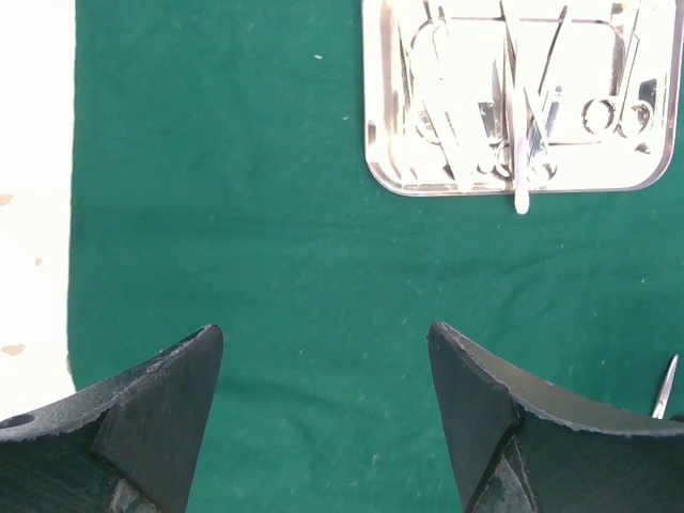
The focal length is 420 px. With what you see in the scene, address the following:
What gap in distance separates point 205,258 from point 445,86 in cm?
21.7

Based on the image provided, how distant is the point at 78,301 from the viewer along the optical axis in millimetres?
295

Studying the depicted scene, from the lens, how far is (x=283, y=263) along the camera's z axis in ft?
1.015

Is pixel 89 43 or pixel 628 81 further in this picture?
pixel 628 81

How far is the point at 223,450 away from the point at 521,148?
1.073 ft

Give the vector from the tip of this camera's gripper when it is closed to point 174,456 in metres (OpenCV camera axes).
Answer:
(-0.036, 0.026, -0.043)

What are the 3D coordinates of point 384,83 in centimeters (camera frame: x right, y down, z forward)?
(2.6, -12.8, 30.1)

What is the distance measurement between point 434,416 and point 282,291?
161 millimetres

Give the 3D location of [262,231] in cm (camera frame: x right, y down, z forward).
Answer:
(-6.3, -2.1, 30.4)

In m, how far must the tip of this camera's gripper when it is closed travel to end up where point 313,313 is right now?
0.170

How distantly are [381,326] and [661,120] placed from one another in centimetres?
28.0

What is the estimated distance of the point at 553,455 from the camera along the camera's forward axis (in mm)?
64

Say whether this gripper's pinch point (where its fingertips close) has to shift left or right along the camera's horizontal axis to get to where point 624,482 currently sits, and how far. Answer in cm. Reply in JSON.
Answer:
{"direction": "right", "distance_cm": 4.3}

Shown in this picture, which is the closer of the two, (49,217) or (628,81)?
(49,217)

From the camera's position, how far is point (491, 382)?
3.58 inches

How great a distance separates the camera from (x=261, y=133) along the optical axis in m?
0.296

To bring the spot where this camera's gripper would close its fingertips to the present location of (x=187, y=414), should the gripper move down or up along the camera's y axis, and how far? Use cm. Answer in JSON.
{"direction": "down", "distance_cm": 1.8}

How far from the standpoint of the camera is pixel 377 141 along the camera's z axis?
0.306m

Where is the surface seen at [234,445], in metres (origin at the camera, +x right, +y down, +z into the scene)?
(-0.089, 0.143, 0.320)

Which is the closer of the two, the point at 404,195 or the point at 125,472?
the point at 125,472

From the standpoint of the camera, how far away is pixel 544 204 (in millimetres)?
329

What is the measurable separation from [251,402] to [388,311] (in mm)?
126

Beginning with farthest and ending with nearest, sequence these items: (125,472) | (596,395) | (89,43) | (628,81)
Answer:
1. (596,395)
2. (628,81)
3. (89,43)
4. (125,472)

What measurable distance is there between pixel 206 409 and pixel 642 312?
1.213ft

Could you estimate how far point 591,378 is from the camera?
0.354 metres

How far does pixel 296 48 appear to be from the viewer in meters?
0.292

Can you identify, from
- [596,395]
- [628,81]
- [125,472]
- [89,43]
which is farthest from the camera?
[596,395]
